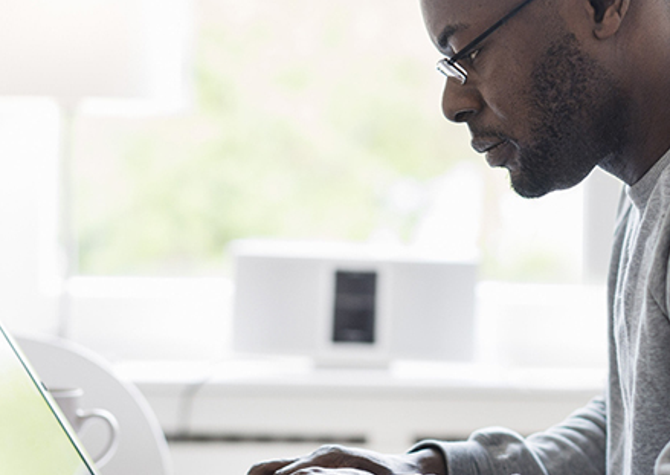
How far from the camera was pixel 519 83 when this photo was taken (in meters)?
1.16

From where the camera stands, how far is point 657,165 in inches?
44.8

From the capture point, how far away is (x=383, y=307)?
7.04 ft

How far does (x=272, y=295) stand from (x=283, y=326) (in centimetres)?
6

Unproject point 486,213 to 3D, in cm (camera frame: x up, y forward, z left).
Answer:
(5, 250, -31)

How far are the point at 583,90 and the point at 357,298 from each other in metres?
1.07

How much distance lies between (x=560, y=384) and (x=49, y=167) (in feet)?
3.65

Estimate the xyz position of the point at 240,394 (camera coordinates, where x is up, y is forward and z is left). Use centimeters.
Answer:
(-27, 210, 16)

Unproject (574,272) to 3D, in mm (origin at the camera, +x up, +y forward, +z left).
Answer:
(-74, 2501, -502)

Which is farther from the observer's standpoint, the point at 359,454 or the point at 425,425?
the point at 425,425

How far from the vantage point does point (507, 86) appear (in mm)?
1163

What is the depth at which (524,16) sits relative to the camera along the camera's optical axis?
112 centimetres

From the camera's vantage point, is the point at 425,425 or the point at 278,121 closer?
the point at 425,425

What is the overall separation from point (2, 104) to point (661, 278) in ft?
4.73

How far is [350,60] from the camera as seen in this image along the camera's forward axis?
8.16 ft

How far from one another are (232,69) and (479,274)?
0.66 metres

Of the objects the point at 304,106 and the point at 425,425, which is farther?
the point at 304,106

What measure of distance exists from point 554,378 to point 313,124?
0.72 m

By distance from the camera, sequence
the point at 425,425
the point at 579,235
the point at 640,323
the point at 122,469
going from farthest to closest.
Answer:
the point at 579,235
the point at 425,425
the point at 122,469
the point at 640,323

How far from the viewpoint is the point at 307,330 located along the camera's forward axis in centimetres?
216

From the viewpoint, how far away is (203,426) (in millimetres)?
2120

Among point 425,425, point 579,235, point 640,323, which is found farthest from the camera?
point 579,235

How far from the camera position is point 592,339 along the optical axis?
2.42 m
